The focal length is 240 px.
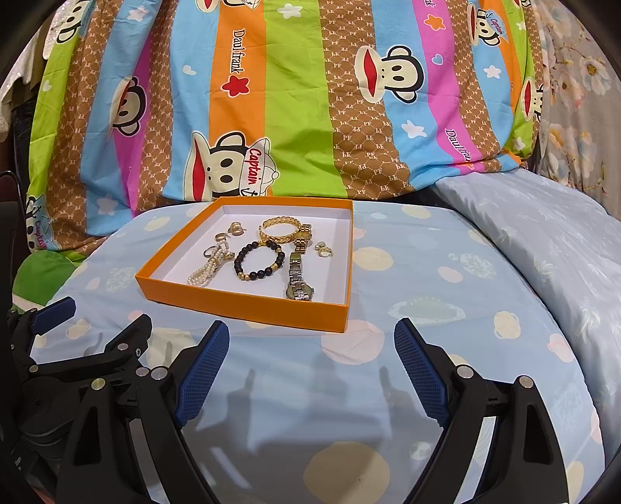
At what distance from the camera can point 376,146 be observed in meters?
0.474

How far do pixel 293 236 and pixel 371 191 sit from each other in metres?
0.255

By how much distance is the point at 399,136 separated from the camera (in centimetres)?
47.7

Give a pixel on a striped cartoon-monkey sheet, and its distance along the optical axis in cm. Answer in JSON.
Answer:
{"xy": [311, 97], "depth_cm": 45.7}

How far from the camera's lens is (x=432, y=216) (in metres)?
0.357

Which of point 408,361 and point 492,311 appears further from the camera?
point 492,311

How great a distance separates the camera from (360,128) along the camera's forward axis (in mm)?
461

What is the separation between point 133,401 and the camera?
5.5 cm

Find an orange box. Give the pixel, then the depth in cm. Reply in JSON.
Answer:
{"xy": [240, 306], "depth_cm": 18.2}

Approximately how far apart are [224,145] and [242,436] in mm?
514

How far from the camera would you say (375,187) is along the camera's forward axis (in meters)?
0.463

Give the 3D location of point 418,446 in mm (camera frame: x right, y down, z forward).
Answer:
(64, 113, 103)

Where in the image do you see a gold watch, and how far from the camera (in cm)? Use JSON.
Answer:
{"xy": [303, 237], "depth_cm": 28.2}

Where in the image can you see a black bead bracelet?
(258,260)

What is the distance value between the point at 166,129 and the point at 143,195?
17.8cm

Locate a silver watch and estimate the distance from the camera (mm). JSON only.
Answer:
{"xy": [297, 285], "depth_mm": 216}

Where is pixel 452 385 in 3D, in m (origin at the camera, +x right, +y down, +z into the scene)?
(0.046, 0.041, 0.061)

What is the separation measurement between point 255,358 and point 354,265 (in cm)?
14.2

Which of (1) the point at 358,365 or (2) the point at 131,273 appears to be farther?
(2) the point at 131,273

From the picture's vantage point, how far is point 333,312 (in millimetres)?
169

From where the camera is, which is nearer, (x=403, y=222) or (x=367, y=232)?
(x=367, y=232)

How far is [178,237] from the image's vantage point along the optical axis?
0.857 feet

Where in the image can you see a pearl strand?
(208,267)
